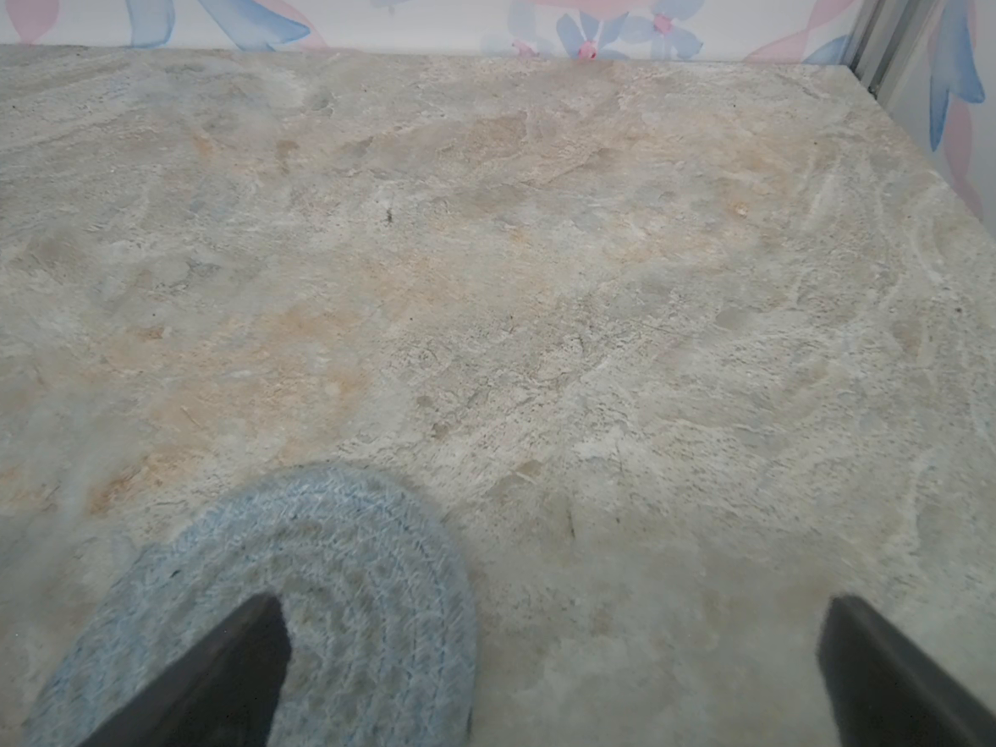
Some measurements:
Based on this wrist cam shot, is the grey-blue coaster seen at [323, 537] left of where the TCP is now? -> Yes
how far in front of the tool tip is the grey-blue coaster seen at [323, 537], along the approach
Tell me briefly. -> Still 6.3 cm.
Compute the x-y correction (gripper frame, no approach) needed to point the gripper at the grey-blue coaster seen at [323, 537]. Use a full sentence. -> It's 7.4 cm to the left and 5.0 cm down in the gripper's frame.
